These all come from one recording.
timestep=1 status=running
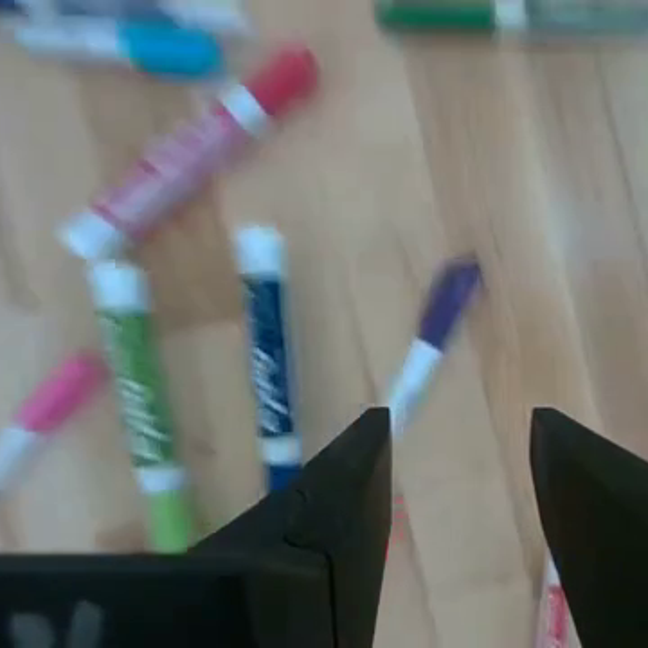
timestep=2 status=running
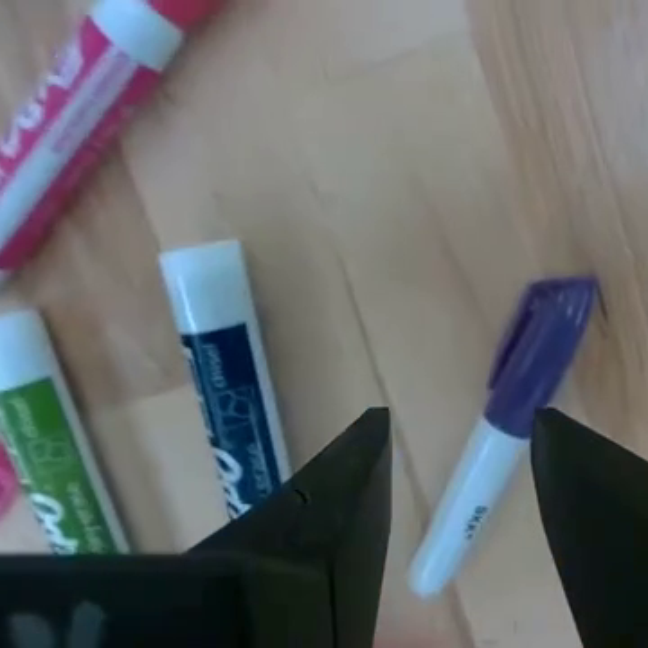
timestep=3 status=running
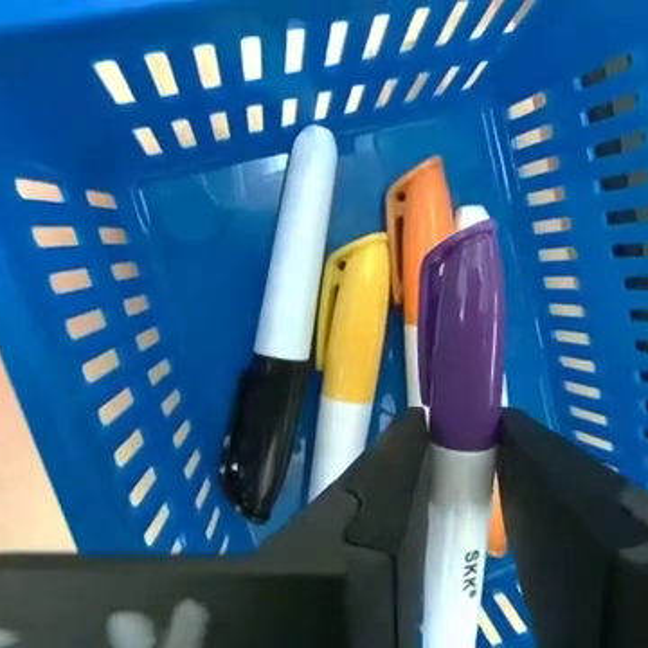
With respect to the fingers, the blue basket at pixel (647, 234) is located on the right.
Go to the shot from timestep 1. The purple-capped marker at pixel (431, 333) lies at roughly 231 mm from the camera.
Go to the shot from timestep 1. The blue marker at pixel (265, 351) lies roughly 134 mm from the fingertips.
